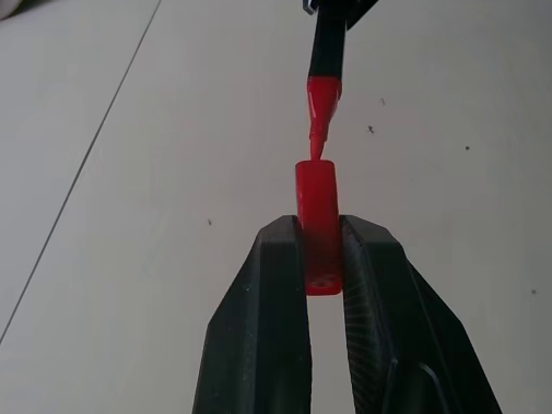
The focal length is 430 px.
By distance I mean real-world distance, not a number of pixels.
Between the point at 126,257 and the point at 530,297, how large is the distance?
0.581 feet

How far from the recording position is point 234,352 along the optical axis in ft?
0.207

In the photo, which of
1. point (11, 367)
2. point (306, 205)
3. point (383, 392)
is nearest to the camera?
point (383, 392)

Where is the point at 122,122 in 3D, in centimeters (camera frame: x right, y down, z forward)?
(-9.8, -5.4, 27.6)

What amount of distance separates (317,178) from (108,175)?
18.3 cm

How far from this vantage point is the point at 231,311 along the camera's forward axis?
70 mm

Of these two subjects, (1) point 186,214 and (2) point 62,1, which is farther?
(2) point 62,1

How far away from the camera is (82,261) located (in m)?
0.218

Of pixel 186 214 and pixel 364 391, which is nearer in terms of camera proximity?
pixel 364 391

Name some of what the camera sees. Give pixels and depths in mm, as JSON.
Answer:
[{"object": "red cap", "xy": [318, 219], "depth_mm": 97}]

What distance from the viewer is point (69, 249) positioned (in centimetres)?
22.4

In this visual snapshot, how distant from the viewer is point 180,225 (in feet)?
0.713

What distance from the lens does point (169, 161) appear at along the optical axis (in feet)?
0.808

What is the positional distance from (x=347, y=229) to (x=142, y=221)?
0.519ft

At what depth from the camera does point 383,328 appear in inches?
2.54

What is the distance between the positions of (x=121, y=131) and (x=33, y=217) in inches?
2.86

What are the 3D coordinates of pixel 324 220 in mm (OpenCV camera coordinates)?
(11, 3, 97)

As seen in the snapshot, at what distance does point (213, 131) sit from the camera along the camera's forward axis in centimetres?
25.2
